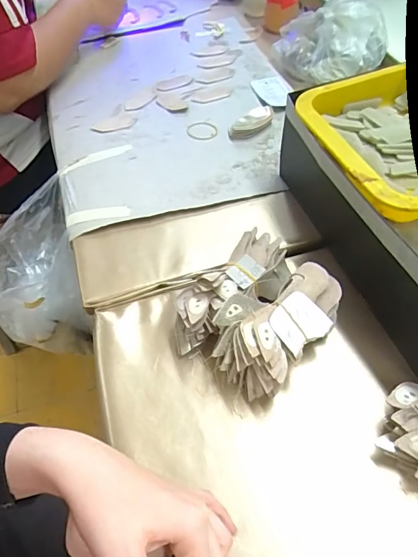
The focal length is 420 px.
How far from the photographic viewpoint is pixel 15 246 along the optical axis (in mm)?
607

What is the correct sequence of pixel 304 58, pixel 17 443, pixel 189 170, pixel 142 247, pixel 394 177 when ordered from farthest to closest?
pixel 304 58 → pixel 189 170 → pixel 142 247 → pixel 394 177 → pixel 17 443

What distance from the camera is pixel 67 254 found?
55.5 cm

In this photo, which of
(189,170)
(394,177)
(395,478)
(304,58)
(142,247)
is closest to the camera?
(395,478)

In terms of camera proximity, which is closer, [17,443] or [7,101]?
[17,443]

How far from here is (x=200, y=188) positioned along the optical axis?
1.772ft

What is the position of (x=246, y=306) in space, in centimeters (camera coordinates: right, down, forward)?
(3.4, 2.6, 38.1)

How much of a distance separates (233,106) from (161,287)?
0.34 m

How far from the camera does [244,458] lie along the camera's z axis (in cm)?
36.1

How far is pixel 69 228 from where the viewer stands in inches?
20.41

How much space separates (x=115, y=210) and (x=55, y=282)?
0.490ft

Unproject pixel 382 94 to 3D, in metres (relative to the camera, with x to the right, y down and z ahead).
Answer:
(0.197, -0.209, 0.474)

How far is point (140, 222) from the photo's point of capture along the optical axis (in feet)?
1.70

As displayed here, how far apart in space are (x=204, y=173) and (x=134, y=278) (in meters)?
0.18

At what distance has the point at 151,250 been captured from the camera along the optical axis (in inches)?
19.15

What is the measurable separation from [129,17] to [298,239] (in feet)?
2.06

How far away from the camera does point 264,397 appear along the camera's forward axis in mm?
381

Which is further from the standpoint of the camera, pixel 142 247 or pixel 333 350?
pixel 142 247

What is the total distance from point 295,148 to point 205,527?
399 mm

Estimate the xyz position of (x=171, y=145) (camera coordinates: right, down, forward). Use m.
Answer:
(-0.053, -0.189, 0.601)

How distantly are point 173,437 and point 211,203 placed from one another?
0.28 m

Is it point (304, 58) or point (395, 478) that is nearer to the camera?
point (395, 478)

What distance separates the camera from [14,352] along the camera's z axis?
1.22 m
